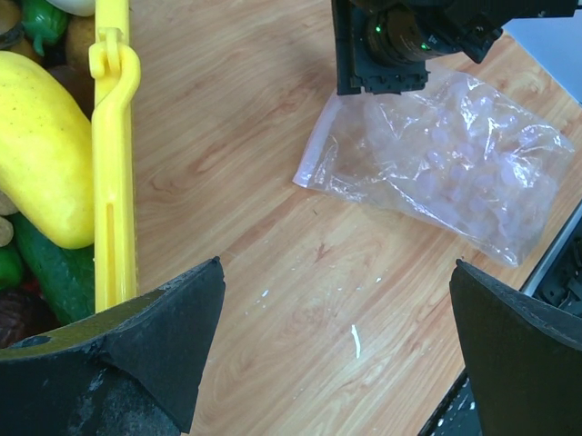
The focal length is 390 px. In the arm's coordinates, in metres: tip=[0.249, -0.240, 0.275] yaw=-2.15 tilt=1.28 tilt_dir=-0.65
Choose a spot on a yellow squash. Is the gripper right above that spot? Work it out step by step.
Yellow squash: pixel (17, 136)
Spot straight below the gripper: (269, 336)
Offset right in the image ≈ -0.155 m
Offset up in the image ≈ 0.077 m
Image right, in the arm's axes = (cos(yaw), sin(yaw)) = (cos(-2.15), sin(-2.15)) = (-0.547, -0.837)
Image up, in the arm's axes = (-sin(yaw), cos(yaw)) = (0.837, -0.547)
Move = offset right × image right + offset up × image up = -0.155 × (-0.547, -0.837) + 0.077 × (0.837, -0.547) = (0.149, 0.088) m
Target = tip + move = (0.249, -0.240) + (0.149, 0.088) = (0.398, -0.152) m
Distance to move = √(0.149² + 0.088²) = 0.173 m
Lined up (within 0.02 m)? 0.173 ≥ 0.02, so no
